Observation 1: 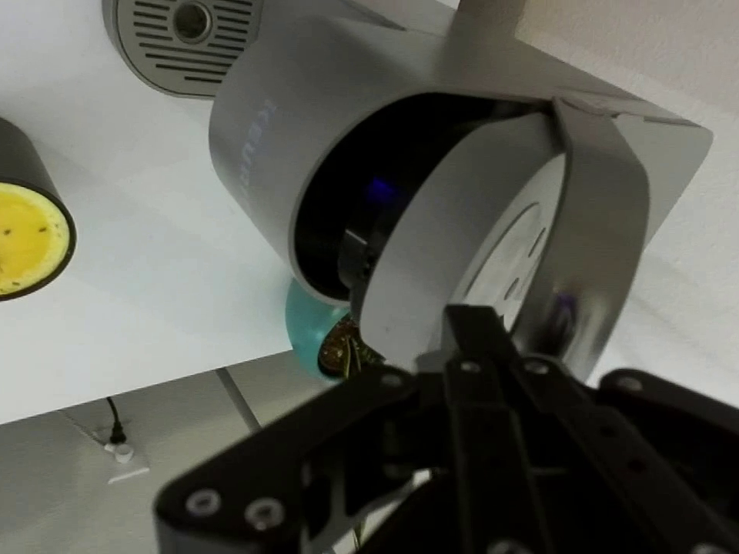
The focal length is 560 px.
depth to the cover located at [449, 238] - 20 centimetres.
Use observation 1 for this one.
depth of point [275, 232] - 23 centimetres.
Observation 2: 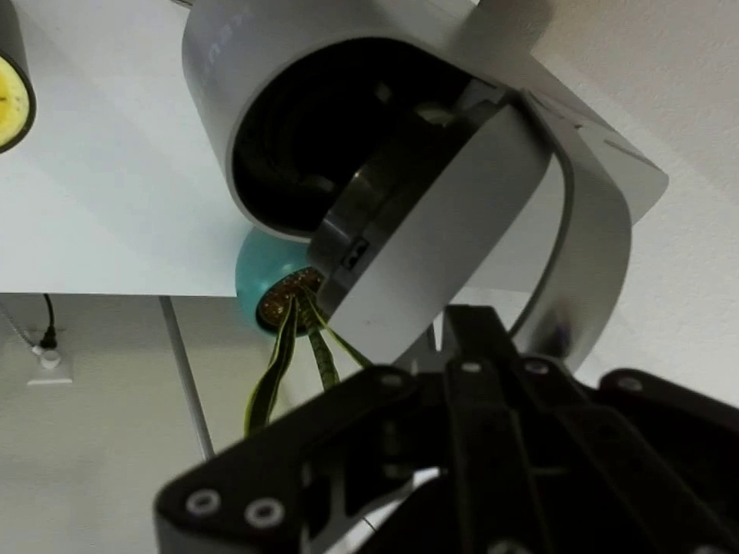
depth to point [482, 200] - 19 centimetres.
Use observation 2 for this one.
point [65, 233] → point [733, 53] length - 70 centimetres.
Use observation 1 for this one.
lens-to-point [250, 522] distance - 8 centimetres.
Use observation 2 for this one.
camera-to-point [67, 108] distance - 47 centimetres.
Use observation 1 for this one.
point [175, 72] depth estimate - 41 centimetres.
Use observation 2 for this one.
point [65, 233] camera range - 57 centimetres.
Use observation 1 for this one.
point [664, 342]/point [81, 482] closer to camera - Point [664, 342].
